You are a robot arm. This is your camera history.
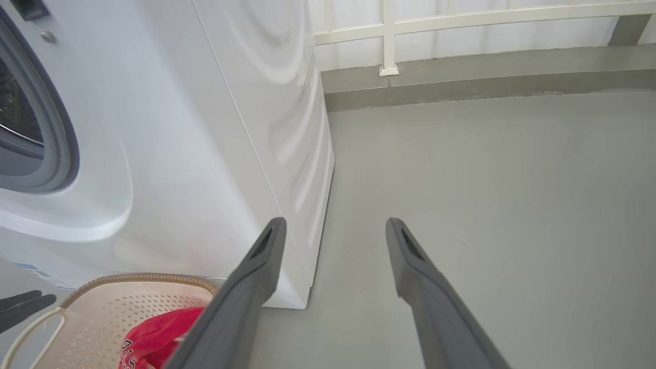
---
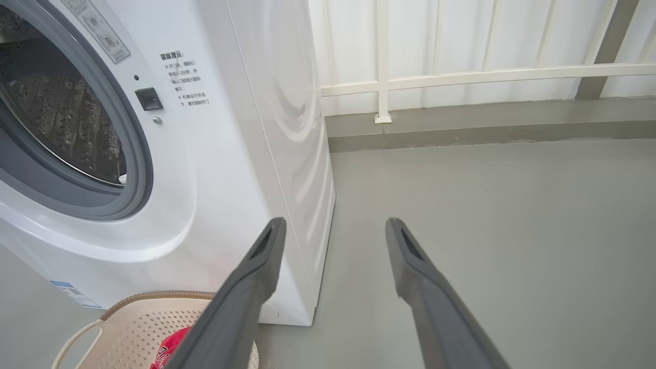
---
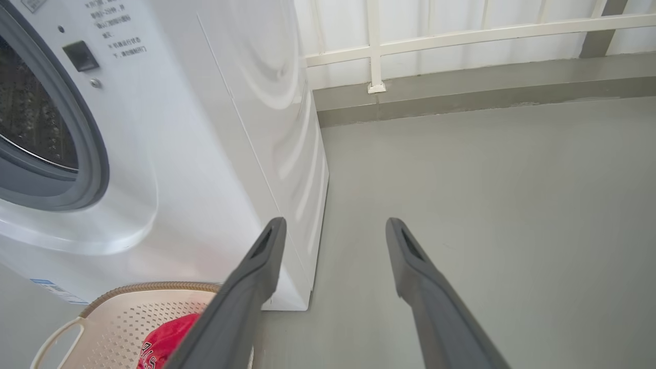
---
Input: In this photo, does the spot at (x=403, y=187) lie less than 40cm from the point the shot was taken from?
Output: No.
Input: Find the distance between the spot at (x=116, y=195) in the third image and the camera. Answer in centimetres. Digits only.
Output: 31.9
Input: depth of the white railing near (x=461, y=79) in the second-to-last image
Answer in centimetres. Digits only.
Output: 98.7
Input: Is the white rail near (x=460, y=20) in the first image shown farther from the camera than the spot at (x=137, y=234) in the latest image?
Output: Yes.
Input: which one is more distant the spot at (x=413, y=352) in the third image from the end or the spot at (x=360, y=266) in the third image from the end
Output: spot at (x=360, y=266) in the third image from the end
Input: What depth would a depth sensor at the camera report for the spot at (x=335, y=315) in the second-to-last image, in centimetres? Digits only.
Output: 51.1
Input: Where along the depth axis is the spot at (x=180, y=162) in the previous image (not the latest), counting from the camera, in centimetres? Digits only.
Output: 30.4
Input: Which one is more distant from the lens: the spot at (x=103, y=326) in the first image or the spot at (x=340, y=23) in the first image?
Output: spot at (x=340, y=23) in the first image
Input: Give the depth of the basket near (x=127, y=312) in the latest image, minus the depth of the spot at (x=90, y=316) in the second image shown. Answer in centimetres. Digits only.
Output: -16.2
